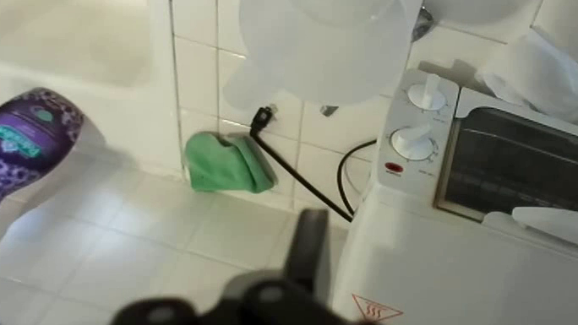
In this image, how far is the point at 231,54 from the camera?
760mm

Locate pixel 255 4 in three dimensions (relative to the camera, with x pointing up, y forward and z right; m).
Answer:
(0.118, 0.472, -0.024)

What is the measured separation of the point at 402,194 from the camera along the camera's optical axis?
534mm

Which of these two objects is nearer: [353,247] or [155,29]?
[353,247]

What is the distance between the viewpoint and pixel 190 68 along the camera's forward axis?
79.8 cm

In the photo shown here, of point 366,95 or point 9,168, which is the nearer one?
point 366,95

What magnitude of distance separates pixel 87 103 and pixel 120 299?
0.279m

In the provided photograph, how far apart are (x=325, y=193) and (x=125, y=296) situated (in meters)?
0.287

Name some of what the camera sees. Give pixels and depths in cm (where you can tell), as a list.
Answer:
- sink [117, 61]: 93.4 cm
- plug [263, 118]
- toaster oven [505, 271]: 55.0 cm
- green cloth [222, 163]: 86.6 cm

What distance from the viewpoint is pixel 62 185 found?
0.937 metres

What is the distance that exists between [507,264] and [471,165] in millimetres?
102

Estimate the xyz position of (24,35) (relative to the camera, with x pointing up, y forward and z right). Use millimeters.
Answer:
(186, 971, -380)

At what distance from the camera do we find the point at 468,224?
1.732ft

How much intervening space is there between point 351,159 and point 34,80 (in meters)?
0.454

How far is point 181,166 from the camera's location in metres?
0.933

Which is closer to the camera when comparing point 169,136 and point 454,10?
point 454,10

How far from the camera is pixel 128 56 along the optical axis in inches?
37.00

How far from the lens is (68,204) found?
91.3cm
